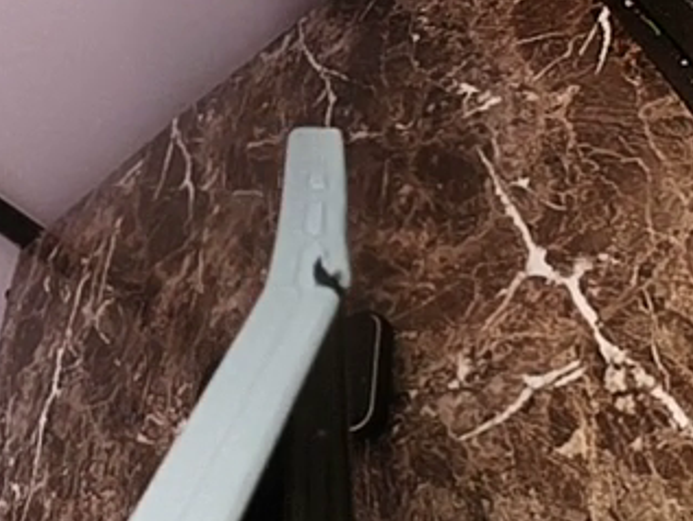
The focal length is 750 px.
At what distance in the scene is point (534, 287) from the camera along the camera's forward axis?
0.379m

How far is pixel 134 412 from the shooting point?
0.546 m

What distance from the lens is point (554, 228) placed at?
1.275 ft

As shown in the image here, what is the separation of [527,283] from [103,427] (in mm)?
357

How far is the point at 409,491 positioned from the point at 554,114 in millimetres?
230

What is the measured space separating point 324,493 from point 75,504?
1.707ft

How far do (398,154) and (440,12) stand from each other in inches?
5.59

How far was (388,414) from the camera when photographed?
0.396 meters

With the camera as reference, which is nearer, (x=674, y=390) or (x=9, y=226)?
(x=674, y=390)

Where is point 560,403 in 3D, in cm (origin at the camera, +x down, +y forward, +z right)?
(6.7, 33.5, 9.9)

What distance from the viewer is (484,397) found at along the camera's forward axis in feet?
1.197

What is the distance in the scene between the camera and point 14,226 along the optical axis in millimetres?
936

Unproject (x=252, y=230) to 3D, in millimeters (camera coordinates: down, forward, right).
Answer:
(-22, 571, -72)

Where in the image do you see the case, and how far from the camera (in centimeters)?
(256,412), 8.8 centimeters

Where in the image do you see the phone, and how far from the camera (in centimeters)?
(366, 371), 40.5 centimeters

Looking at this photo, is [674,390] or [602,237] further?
[602,237]

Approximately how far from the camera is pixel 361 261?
47.3 cm

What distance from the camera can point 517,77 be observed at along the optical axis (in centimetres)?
46.7

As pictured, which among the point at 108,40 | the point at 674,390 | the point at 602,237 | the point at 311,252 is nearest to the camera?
the point at 311,252
